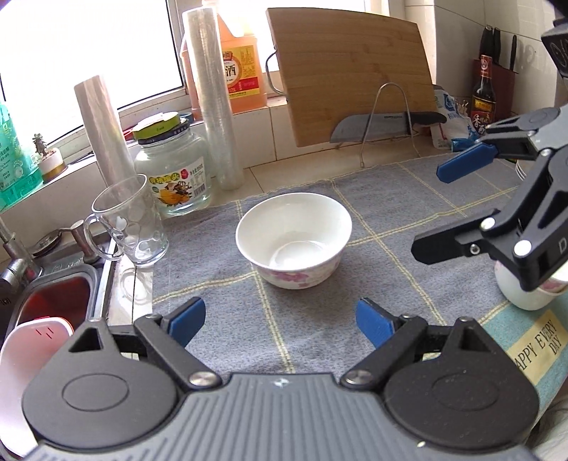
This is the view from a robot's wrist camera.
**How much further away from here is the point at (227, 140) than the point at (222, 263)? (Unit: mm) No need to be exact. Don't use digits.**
eighty-eight millimetres

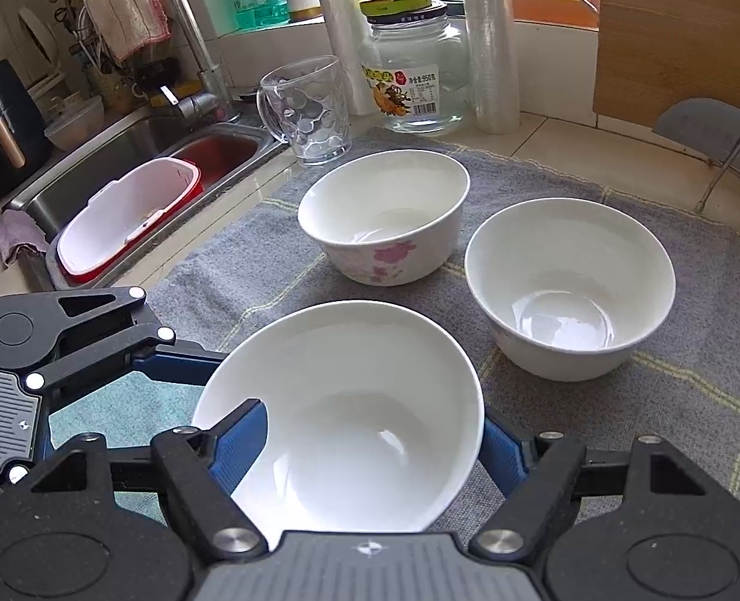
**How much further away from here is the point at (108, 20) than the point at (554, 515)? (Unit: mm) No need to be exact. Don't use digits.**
four hundred thirty-one millimetres

